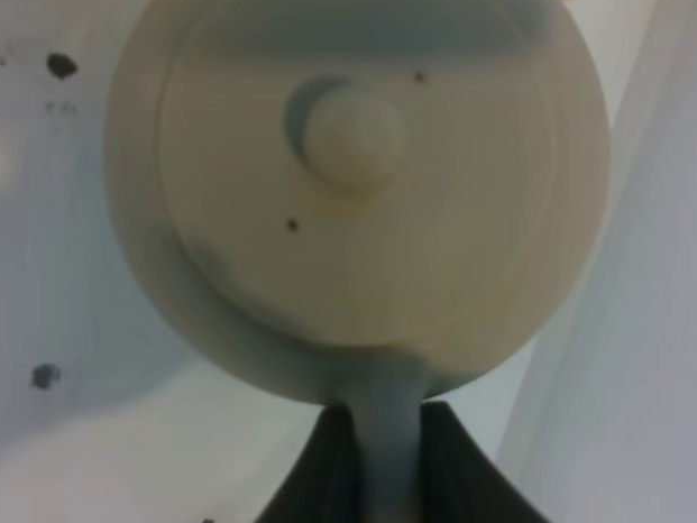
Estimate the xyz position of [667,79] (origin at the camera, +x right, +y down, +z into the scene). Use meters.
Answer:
(0.191, -0.109, 0.412)

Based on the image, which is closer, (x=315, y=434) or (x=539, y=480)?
(x=315, y=434)

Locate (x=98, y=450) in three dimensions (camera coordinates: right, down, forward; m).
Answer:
(-0.080, 0.061, 0.221)

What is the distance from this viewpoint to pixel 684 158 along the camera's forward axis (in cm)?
40.9

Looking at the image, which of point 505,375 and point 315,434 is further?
point 505,375

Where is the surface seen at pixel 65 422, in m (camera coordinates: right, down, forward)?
(-0.086, 0.049, 0.210)

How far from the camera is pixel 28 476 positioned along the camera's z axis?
0.21m

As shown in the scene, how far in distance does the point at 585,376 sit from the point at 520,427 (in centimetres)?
5.6

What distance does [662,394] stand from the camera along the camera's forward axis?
432mm

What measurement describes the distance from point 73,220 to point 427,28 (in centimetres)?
10.6

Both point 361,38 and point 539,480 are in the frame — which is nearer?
point 361,38

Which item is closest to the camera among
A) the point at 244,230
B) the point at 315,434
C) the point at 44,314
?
the point at 315,434

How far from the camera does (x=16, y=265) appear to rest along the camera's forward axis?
18.0 centimetres

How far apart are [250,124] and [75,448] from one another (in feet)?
0.42

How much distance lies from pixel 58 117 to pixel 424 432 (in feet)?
0.41

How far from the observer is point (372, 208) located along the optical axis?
0.482ft

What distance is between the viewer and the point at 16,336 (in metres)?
0.19

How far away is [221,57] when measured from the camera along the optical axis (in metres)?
0.15

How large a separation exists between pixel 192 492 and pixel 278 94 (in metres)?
0.17

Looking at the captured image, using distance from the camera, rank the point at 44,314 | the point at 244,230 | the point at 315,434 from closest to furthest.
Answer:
the point at 315,434 < the point at 244,230 < the point at 44,314

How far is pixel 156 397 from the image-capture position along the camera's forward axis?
229 mm

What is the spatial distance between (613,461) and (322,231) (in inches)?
15.19

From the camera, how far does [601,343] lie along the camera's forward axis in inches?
17.75
